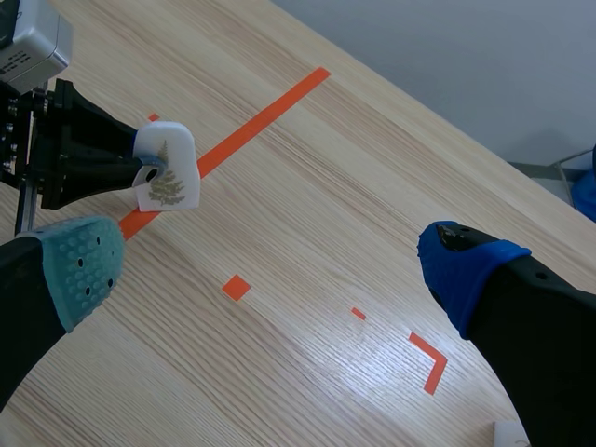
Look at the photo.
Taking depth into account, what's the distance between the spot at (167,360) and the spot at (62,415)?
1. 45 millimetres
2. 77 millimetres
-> 2
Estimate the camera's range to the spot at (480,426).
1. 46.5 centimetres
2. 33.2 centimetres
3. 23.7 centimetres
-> 2
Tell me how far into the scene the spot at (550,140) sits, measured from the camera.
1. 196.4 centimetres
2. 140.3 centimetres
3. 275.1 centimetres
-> 2
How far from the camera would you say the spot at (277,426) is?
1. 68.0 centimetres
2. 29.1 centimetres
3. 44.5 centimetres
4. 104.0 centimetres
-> 2
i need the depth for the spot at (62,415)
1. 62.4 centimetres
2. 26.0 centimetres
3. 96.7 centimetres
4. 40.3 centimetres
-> 2
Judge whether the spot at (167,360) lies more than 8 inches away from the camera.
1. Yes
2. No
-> 1
